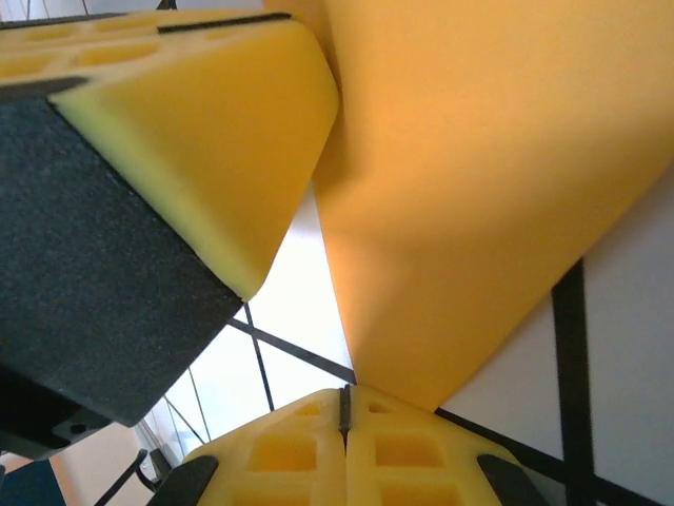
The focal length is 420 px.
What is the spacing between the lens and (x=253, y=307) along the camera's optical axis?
0.426 feet

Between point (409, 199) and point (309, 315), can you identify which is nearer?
point (409, 199)

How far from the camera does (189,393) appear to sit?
0.24 meters

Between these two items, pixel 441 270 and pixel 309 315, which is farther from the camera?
pixel 309 315

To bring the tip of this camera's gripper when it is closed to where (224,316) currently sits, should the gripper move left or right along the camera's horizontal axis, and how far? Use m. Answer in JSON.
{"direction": "left", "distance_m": 0.019}

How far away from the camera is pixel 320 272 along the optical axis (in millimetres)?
93

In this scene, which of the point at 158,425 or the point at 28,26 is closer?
the point at 28,26

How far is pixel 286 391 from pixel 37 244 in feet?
0.31

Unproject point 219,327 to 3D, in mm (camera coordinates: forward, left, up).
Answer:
(63, 18, -11)

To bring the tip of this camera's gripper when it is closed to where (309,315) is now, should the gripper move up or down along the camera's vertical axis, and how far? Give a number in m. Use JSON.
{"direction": "up", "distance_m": 0.020}

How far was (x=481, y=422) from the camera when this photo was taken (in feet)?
0.22

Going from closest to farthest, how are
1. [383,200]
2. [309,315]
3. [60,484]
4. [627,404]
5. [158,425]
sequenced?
[627,404]
[383,200]
[309,315]
[158,425]
[60,484]

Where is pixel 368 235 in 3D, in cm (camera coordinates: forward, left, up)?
(7.6, -0.6, 0.4)

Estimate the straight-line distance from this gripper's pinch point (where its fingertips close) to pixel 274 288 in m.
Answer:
0.04

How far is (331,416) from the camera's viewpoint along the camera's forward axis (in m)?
0.07

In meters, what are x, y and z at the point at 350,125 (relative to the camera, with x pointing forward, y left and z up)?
(0.071, -0.002, 0.022)

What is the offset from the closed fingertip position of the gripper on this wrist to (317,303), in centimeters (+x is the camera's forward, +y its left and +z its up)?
(0.5, 0.7, 2.4)

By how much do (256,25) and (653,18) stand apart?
0.05 m

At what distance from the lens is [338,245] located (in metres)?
0.08

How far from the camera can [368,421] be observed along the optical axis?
7.4 cm

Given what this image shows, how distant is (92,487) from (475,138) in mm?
763

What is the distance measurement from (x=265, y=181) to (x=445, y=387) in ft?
0.15

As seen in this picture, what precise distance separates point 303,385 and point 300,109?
0.08 m

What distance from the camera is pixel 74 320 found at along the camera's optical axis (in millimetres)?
54

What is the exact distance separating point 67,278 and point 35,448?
0.04 m

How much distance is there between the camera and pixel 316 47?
6.4cm

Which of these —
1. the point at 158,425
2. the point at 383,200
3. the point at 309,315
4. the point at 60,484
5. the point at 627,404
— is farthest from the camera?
the point at 60,484
